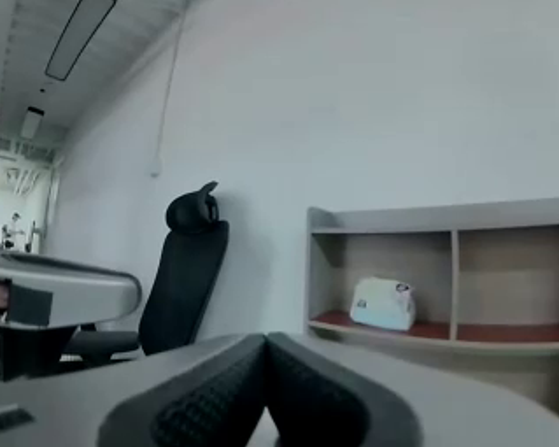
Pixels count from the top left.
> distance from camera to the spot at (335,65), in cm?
About 74.2 centimetres
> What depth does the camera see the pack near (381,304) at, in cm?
About 53.6 centimetres
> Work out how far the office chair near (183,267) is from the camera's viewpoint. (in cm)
About 85.0 centimetres
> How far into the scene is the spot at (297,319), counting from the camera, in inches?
About 29.2 inches
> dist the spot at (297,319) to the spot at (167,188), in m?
About 0.855 metres
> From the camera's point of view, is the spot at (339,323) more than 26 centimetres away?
Yep
